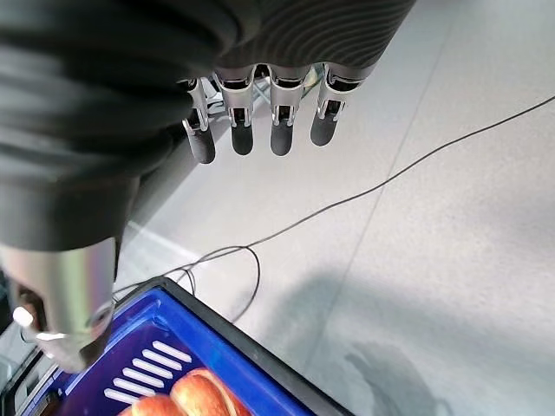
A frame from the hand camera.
Between the spot at pixel (493,104) and the spot at pixel (41,317), the one more in the foreground is the spot at pixel (41,317).
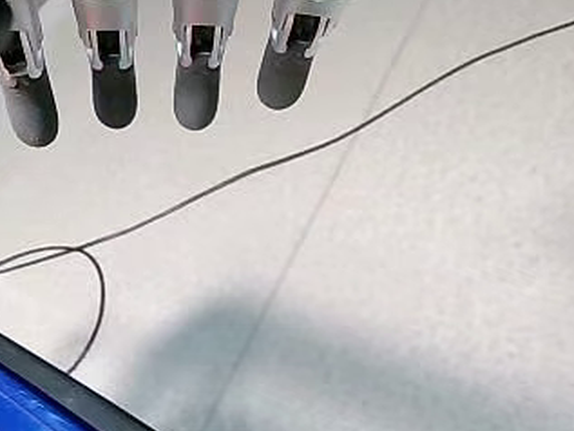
Between the spot at pixel (395,171) and the spot at pixel (560,335), the one more in the foreground is the spot at pixel (560,335).
